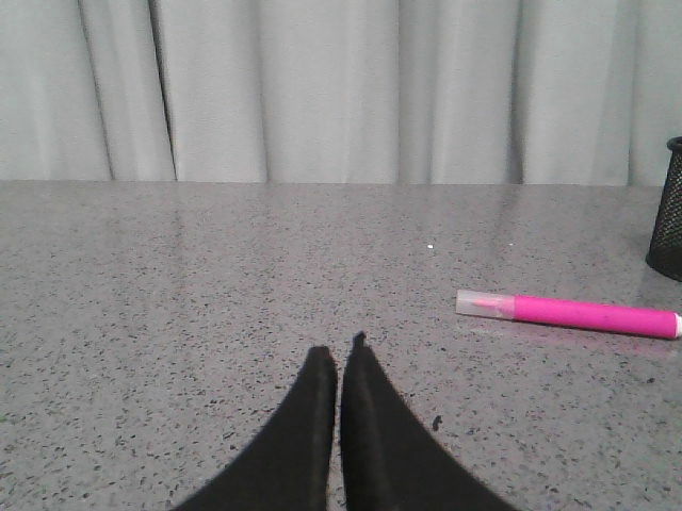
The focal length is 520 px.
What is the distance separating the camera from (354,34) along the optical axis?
0.56m

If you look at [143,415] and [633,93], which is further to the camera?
[633,93]

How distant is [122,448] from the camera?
0.23m

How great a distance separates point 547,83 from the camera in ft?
2.01

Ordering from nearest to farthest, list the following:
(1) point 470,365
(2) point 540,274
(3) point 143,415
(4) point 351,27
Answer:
(3) point 143,415 → (1) point 470,365 → (2) point 540,274 → (4) point 351,27

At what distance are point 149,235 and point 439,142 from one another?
0.35 m

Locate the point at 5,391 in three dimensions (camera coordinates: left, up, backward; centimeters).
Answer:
(16.7, -7.8, -26.4)

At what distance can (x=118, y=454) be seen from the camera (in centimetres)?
22.6

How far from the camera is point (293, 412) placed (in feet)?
0.27

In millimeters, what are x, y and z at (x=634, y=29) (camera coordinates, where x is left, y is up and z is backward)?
(-330, 232, -599)

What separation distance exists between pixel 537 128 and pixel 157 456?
561 mm

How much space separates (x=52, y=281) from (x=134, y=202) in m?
0.18

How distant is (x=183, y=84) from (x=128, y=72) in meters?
0.06

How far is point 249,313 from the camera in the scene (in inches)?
13.28

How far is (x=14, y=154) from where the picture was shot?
61.0cm

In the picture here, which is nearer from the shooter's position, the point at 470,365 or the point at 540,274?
the point at 470,365

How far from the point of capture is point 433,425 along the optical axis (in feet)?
0.81

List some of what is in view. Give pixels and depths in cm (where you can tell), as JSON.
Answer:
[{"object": "bin", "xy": [670, 208]}, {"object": "grey speckled tabletop", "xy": [214, 277], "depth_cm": 38.6}, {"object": "pen", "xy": [567, 313], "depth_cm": 32.4}]
